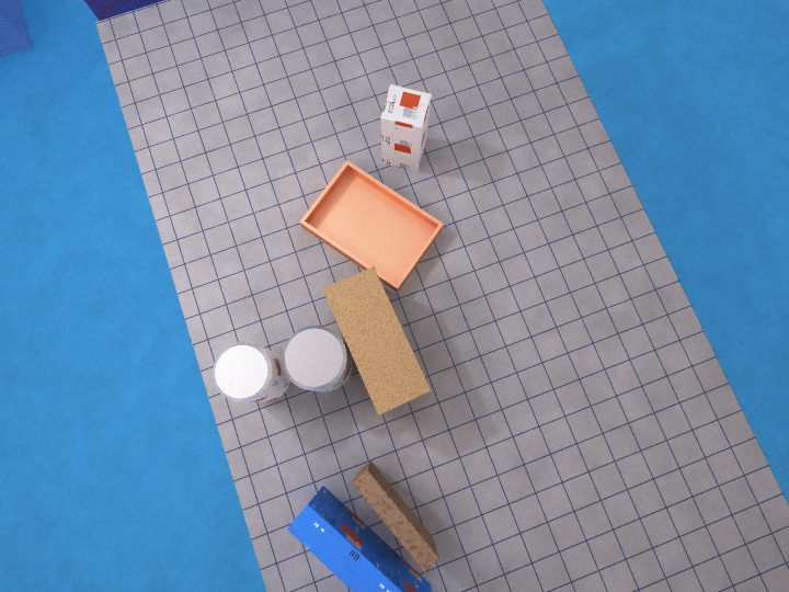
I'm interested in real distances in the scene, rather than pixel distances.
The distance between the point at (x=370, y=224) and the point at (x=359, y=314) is 17.4 centimetres.
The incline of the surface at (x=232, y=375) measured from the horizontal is 0°.
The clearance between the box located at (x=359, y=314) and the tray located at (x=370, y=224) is 0.7 centimetres.
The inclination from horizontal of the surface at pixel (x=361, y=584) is 0°.
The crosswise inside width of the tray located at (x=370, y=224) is 10.0 centimetres.
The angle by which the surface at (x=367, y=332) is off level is 0°.
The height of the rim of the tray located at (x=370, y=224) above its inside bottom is 2.1 centimetres.
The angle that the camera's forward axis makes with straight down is 11°.
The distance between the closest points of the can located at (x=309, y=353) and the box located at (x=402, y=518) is 10.1 centimetres.
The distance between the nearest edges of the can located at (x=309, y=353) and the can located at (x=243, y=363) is 0.9 centimetres.
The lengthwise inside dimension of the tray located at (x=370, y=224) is 15.2 centimetres.
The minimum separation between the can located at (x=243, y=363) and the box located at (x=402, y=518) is 13.9 centimetres.
